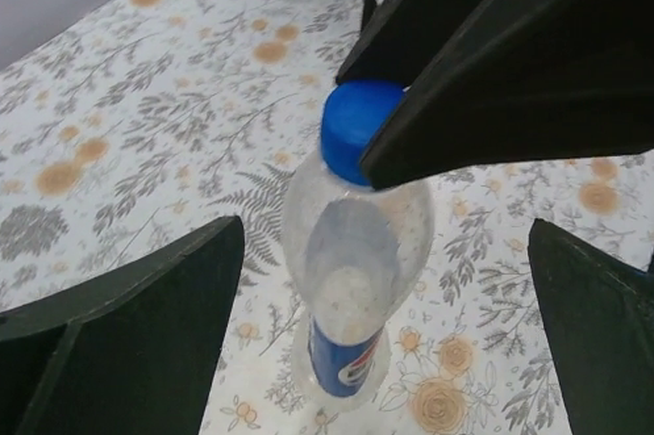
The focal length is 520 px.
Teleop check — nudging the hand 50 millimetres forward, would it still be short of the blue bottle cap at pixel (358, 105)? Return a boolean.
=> False
